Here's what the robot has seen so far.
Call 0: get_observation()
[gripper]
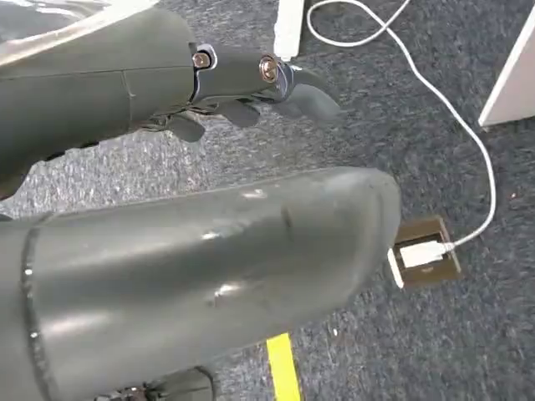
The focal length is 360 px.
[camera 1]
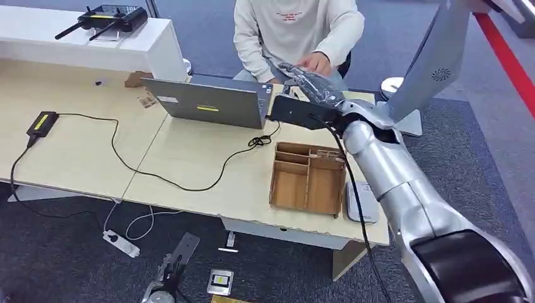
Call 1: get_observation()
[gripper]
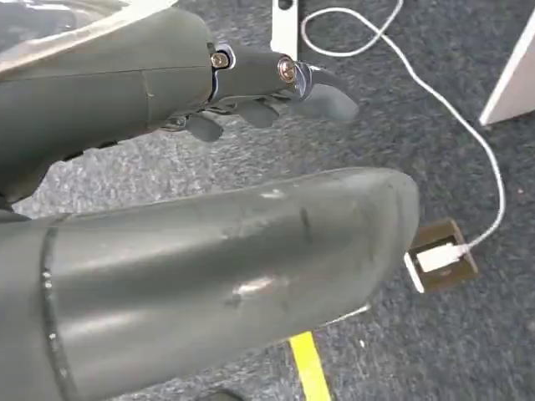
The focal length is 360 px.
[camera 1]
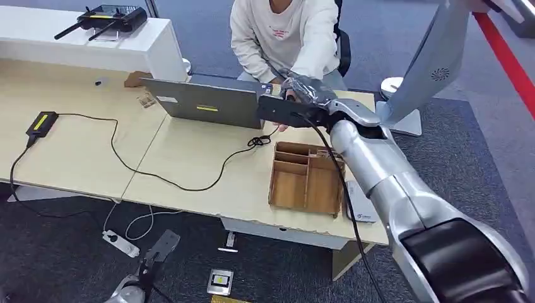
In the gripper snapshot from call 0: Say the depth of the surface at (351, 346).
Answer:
68.0 centimeters
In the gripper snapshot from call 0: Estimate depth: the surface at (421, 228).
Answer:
72.2 centimeters
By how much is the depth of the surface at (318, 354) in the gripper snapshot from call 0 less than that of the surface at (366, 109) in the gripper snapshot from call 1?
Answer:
11.4 centimeters
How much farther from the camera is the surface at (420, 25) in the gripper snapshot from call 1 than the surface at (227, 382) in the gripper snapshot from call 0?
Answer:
14.7 centimeters
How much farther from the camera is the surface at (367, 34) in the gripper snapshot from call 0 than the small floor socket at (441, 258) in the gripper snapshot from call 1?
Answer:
13.7 centimeters
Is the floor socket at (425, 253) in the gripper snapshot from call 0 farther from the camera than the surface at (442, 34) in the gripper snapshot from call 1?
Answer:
nope
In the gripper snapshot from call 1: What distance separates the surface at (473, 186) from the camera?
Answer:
73.2 centimeters
